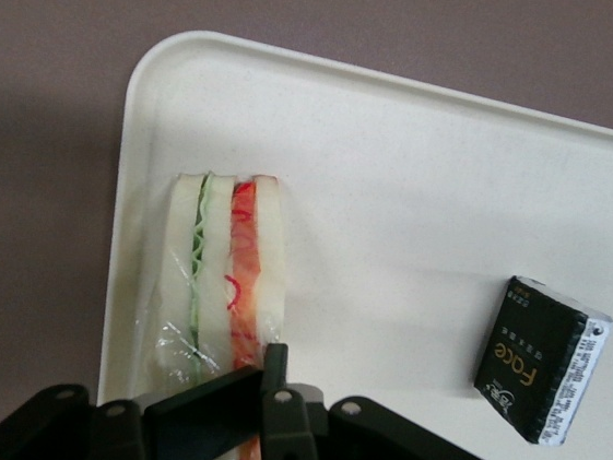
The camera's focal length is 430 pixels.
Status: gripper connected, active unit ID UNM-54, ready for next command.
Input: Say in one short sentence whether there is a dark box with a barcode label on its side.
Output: Yes, there is a dark box with a barcode label on its side.
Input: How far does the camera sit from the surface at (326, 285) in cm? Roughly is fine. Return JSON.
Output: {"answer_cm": 23}
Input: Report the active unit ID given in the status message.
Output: UNM-54
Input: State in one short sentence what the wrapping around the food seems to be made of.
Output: It seems to be made of clear plastic film.
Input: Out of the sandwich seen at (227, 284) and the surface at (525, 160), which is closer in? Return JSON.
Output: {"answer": "sandwich seen at (227, 284)"}
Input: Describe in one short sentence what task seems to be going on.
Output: A gripper seems to be picking up or placing a wrapped sandwich on a tray.
